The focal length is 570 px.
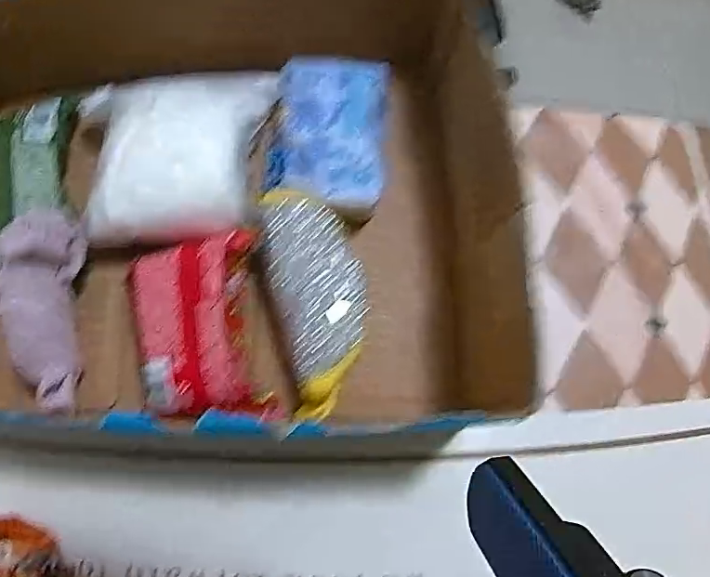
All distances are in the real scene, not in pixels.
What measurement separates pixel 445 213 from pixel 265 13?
0.167m

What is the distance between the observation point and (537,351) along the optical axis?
230 millimetres

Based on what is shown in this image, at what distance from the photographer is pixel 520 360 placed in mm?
246

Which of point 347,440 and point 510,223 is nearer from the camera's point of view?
point 510,223

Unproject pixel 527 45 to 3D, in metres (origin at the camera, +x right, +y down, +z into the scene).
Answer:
(0.462, -0.604, 1.320)

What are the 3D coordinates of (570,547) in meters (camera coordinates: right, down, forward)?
(0.037, 0.040, 0.081)

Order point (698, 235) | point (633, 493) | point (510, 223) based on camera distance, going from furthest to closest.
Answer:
point (698, 235) > point (633, 493) > point (510, 223)

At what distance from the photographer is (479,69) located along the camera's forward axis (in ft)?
0.947

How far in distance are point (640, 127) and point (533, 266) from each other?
253 millimetres

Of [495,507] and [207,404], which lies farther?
[207,404]

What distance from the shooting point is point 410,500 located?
31.5cm

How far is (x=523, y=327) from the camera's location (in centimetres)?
24.5

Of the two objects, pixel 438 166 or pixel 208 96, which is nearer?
pixel 208 96

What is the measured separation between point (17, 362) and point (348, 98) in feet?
0.802

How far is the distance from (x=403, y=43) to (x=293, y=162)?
0.118 meters

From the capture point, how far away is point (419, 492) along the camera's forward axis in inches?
12.46

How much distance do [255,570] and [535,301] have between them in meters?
0.210

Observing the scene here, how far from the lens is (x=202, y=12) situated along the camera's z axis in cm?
31.5

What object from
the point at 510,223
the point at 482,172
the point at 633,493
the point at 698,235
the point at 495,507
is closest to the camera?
the point at 495,507

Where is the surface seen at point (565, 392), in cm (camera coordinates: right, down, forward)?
(13.5, 6.3, 34.1)

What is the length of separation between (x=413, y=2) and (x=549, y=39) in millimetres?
1216

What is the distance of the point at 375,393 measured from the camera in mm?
323

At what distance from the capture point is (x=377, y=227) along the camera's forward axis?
13.94 inches
